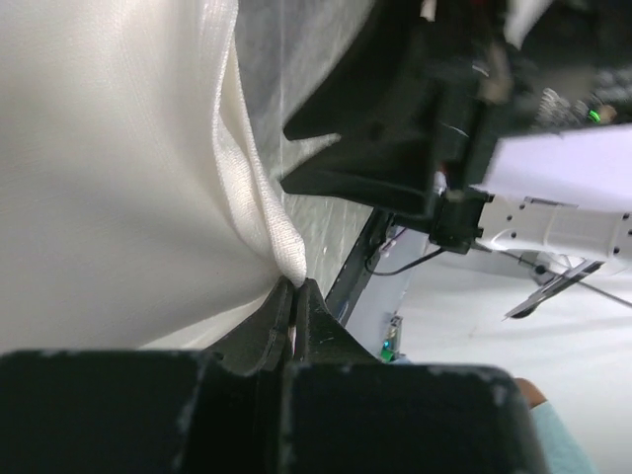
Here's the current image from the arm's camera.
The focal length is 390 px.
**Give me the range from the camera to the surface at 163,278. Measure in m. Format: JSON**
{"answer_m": 0.197}

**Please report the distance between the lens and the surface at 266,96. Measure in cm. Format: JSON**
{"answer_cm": 23.7}

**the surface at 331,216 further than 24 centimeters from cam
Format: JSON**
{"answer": true}

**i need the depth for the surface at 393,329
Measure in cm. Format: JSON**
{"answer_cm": 96.6}

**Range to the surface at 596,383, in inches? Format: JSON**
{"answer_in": 47.3}

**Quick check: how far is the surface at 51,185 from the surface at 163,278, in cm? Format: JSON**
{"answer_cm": 7.3}

